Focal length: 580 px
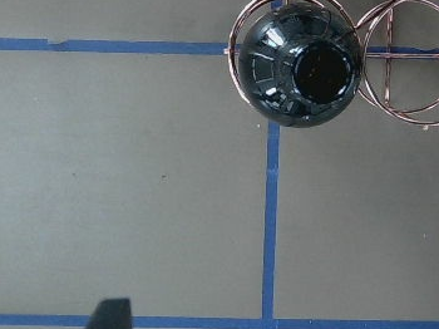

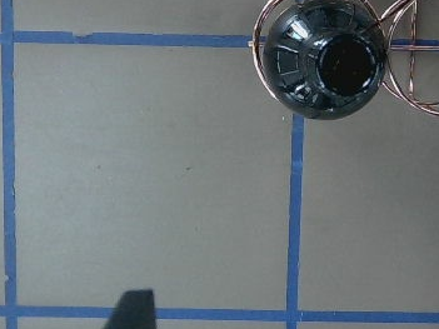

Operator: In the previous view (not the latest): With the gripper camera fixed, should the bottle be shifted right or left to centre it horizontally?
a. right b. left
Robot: b.
